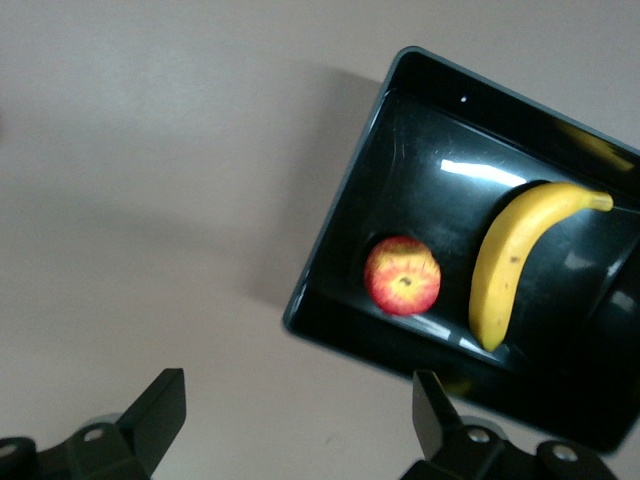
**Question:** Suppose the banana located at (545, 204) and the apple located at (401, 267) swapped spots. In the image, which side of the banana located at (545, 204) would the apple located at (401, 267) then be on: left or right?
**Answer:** Right

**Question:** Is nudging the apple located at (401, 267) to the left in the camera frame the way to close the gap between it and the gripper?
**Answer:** Yes

